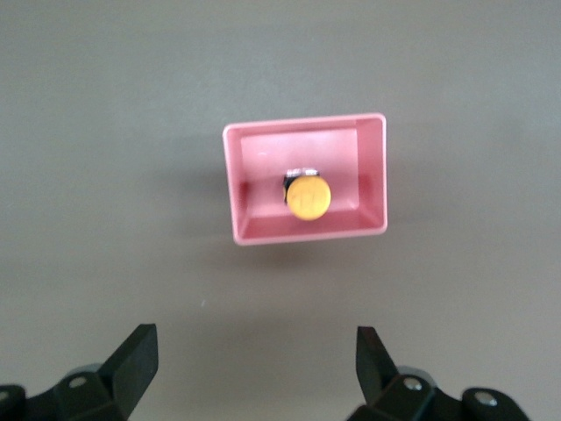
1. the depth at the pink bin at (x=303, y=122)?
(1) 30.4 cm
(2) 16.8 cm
1
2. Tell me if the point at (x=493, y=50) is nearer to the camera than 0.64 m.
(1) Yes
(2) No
1
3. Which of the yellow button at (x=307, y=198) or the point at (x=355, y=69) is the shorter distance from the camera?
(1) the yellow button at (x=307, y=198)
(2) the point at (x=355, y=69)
1
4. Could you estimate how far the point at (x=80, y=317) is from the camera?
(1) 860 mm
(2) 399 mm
2
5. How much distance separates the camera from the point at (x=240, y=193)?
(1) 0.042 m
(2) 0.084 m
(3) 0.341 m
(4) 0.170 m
3
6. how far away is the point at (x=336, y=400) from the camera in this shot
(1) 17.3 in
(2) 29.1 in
1
